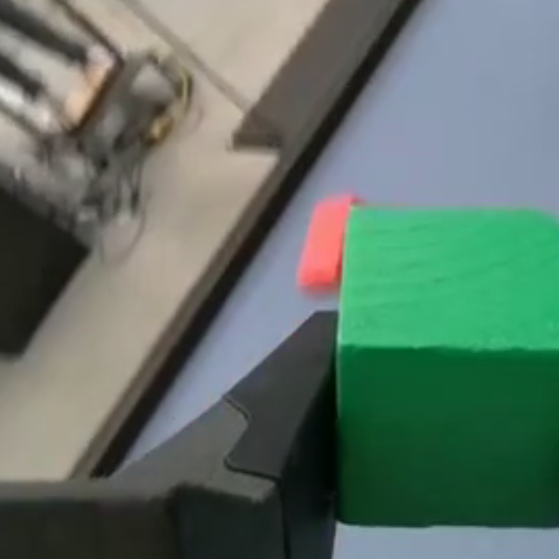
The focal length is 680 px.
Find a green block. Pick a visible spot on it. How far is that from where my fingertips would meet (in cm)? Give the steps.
Where the fingertips would meet: pixel (443, 352), depth ≈ 11.0 cm
Green block: pixel (474, 341), depth ≈ 7.7 cm
Ahead = object depth − fingertip depth = 7.7 − 11.0 = -3.3 cm
Right of the fingertips ≈ 0.1 cm
Down from the fingertips ≈ -0.7 cm
Total distance = √(ahead² + right² + down²) = √((-3.3)² + 0.1² + (-0.7)²) = 3.4 cm
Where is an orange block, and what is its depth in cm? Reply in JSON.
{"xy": [322, 251], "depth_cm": 44.5}
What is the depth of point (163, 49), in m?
3.210
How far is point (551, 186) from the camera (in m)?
0.397
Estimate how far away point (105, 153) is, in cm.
278.7
